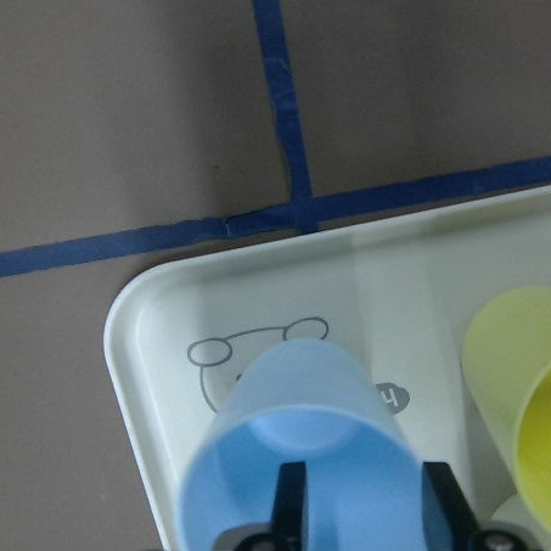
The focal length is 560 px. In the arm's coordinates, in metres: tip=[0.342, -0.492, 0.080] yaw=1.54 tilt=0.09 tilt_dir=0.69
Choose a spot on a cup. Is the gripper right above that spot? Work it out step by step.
Cup: at (305, 420)
Spot straight below the gripper: (339, 394)
Error right in the image ≈ -0.015 m
Error up in the image ≈ -0.008 m
Image right, in the arm's axes = (cos(yaw), sin(yaw)) = (cos(1.54), sin(1.54)) = (0.031, 1.000)
Image up, in the arm's axes = (-sin(yaw), cos(yaw)) = (-1.000, 0.031)
Move = error right × image right + error up × image up = -0.015 × (0.031, 1.000) + (-0.008) × (-1.000, 0.031) = (0.008, -0.015) m
New position = tip + move = (0.342, -0.492) + (0.008, -0.015) = (0.350, -0.507) m
Distance to move = √(0.008² + (-0.015)²) = 0.017 m
Lined up (within 0.02 m)? 0.017 < 0.02, so yes
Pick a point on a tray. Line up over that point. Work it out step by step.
Tray: at (135, 365)
Spot straight below the gripper: (339, 394)
Error right in the image ≈ -0.084 m
Error up in the image ≈ 0.016 m
Image right, in the arm's axes = (cos(yaw), sin(yaw)) = (cos(1.54), sin(1.54)) = (0.031, 1.000)
Image up, in the arm's axes = (-sin(yaw), cos(yaw)) = (-1.000, 0.031)
Move = error right × image right + error up × image up = -0.084 × (0.031, 1.000) + 0.016 × (-1.000, 0.031) = (-0.019, -0.084) m
New position = tip + move = (0.342, -0.492) + (-0.019, -0.084) = (0.323, -0.576) m
Distance to move = √((-0.019)² + (-0.084)²) = 0.086 m
Lined up already (within 0.02 m)? 0.086 ≥ 0.02, so no
